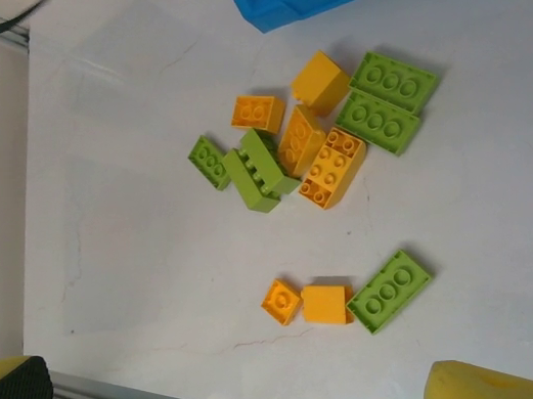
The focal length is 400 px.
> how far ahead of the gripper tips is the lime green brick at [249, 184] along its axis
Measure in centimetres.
28.8 cm ahead.
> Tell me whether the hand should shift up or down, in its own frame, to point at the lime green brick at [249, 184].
To aim directly at the lime green brick at [249, 184], the end effector must shift, in its own frame, down.
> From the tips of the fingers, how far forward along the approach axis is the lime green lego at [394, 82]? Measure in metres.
0.270 m more.
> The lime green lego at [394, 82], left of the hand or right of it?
Right!
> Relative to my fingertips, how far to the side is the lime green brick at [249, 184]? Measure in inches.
For the lime green brick at [249, 184]: 0.5 in right.
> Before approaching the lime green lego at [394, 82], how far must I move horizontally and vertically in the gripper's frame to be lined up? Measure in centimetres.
The sideways and vertical offset from the gripper's axis to the lime green lego at [394, 82] is 12.6 cm right and 3.7 cm up.
